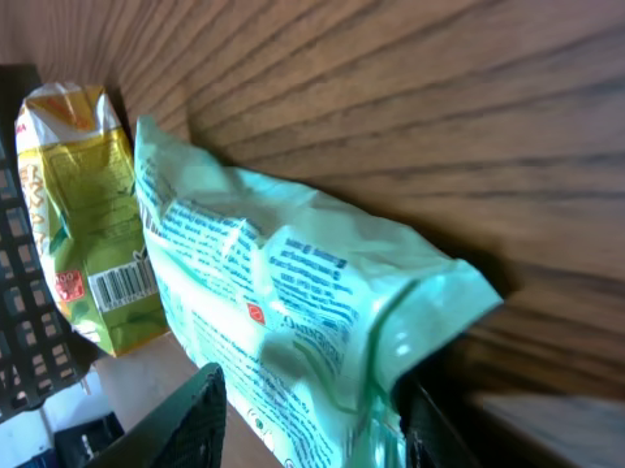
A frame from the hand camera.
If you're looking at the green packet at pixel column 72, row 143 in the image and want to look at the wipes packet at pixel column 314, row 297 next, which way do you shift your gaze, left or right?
Right.
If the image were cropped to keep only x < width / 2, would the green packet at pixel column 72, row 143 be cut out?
No.
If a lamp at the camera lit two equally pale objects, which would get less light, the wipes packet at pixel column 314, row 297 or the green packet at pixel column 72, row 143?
The green packet.
